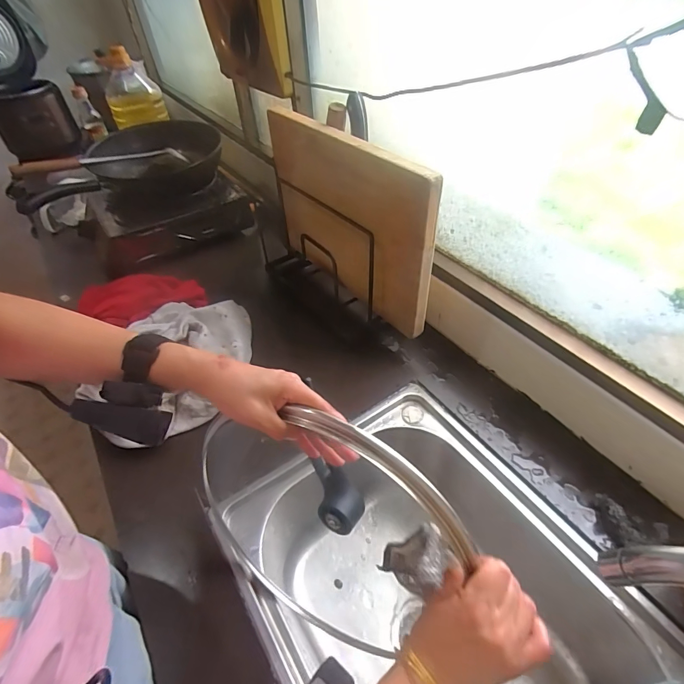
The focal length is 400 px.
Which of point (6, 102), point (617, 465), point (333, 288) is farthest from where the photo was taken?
point (6, 102)

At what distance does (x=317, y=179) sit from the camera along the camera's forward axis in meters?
0.674

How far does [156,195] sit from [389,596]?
908 mm

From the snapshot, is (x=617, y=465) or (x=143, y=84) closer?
(x=617, y=465)

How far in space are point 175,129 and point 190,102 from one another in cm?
50.7

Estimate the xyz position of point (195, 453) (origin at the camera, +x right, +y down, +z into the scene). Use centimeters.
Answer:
(-22.1, 16.8, 60.1)

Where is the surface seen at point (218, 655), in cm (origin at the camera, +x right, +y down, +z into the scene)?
(-13.3, 33.8, 42.9)

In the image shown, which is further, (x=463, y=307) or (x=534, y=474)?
(x=463, y=307)

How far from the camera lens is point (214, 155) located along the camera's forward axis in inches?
36.59

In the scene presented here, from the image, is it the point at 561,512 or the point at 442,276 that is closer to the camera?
the point at 561,512

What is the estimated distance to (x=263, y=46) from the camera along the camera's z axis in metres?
0.774

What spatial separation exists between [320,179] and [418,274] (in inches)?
9.54

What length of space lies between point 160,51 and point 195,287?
1257mm

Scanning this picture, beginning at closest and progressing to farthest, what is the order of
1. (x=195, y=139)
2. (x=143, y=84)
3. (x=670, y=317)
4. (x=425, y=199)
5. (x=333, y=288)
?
(x=425, y=199), (x=670, y=317), (x=333, y=288), (x=195, y=139), (x=143, y=84)

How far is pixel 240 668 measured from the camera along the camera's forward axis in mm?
418

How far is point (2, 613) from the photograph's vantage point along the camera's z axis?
0.634ft

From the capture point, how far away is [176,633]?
44.8 centimetres

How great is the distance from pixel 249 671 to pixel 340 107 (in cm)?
73.3

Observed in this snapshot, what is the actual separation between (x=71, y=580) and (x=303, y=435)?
20.1 centimetres

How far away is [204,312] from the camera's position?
0.736 m

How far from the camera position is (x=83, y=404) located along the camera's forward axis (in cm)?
31.9

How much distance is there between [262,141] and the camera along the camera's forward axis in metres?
1.080

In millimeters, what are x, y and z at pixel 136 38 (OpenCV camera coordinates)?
(-798, -1175, 1538)
